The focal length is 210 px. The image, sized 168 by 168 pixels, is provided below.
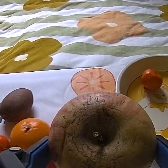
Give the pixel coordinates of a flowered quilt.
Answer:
[61,31]

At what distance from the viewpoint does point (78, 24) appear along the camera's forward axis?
2.973ft

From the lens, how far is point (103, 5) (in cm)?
104.1

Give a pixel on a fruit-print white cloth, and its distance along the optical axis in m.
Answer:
(55,91), 0.375 m

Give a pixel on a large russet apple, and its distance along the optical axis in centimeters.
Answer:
(102,142), 11.7 centimeters

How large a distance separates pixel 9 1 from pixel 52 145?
4.004 ft

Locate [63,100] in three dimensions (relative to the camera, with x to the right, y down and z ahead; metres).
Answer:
(-0.036, 0.028, 0.358)

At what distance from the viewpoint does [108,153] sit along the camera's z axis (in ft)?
0.367

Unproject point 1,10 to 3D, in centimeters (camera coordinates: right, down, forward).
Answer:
(-46.9, -41.2, 107.7)

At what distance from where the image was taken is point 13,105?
0.313 m

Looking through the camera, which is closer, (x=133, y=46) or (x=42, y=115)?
(x=42, y=115)

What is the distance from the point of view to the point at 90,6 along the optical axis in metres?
1.041

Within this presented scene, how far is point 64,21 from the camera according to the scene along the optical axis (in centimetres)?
93.0

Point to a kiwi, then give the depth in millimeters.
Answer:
(16, 104), 315 millimeters

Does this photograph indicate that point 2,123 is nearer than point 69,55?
Yes

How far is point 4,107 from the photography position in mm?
311

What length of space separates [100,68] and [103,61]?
0.989ft

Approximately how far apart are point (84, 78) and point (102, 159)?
0.950 ft

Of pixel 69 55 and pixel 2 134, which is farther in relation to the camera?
pixel 69 55

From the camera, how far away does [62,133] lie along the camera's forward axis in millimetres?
121

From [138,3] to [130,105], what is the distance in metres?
1.073
